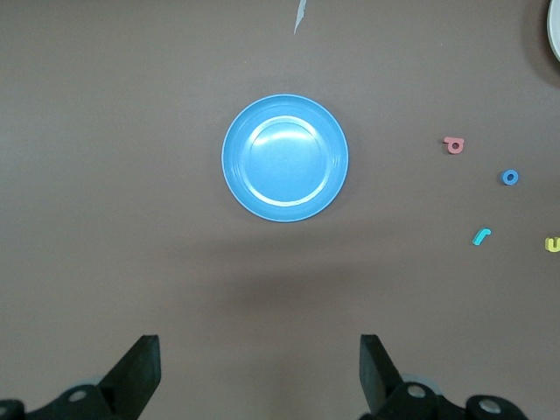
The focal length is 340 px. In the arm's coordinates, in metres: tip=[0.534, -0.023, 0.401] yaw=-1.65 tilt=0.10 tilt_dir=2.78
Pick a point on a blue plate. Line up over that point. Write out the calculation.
Blue plate: at (284, 152)
Where the gripper would land: (283, 207)
Offset right in the picture ≈ 0.004 m
Offset up in the picture ≈ 0.088 m
Picture right, in the arm's axes = (cos(yaw), sin(yaw)) = (cos(-1.65), sin(-1.65)) = (-0.079, -0.997)
Picture up, in the arm's axes = (-sin(yaw), cos(yaw)) = (0.997, -0.079)
Move = offset right * picture right + offset up * picture up = 0.004 * (-0.079, -0.997) + 0.088 * (0.997, -0.079) = (0.087, -0.011) m
New position = tip + move = (0.534, -0.023) + (0.087, -0.011) = (0.621, -0.034) m
Distance to move = sqrt(0.087^2 + (-0.011)^2) = 0.088 m
Already lined up (within 0.02 m)? 0.088 >= 0.02, so no
